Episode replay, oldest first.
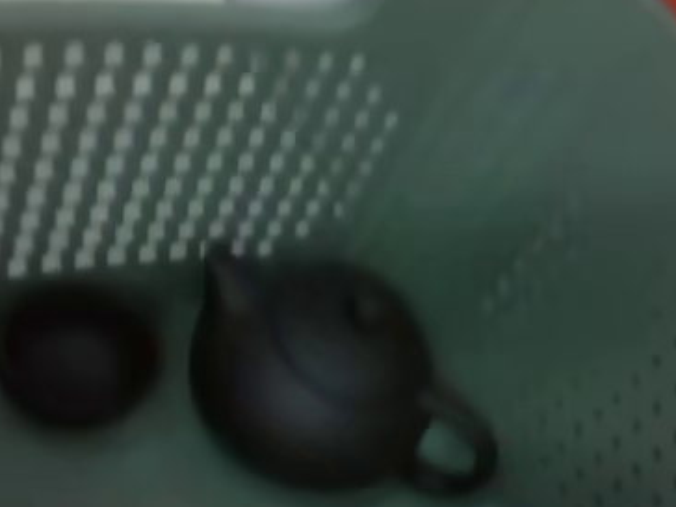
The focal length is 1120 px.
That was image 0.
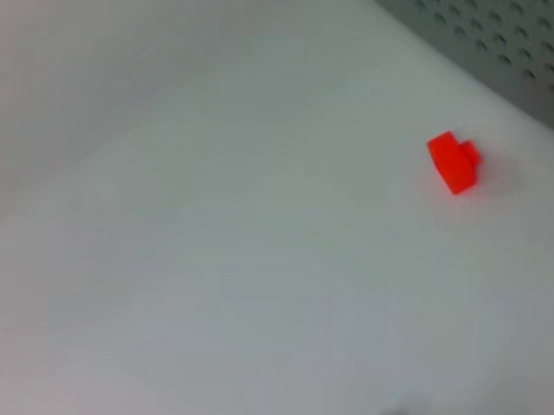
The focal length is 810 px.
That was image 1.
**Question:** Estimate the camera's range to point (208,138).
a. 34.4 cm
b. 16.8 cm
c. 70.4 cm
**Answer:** a

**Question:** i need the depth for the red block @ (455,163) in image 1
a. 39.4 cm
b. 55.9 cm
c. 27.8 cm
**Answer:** c

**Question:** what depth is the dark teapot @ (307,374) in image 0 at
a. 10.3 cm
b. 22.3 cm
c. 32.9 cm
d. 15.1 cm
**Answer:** c

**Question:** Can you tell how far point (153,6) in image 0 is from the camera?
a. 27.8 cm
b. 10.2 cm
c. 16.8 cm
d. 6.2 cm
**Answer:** a

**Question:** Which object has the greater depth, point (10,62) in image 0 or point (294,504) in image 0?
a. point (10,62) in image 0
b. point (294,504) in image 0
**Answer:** b

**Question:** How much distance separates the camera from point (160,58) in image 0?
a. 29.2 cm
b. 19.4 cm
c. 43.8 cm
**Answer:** a

